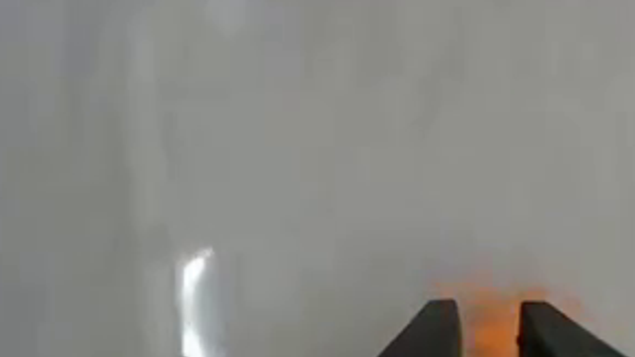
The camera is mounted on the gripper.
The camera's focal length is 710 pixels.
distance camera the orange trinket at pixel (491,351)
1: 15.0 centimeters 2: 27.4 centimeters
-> 1
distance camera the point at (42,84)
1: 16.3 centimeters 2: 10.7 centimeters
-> 1
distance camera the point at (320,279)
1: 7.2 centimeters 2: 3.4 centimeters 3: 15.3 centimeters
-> 3
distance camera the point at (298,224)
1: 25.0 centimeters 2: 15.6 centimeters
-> 2
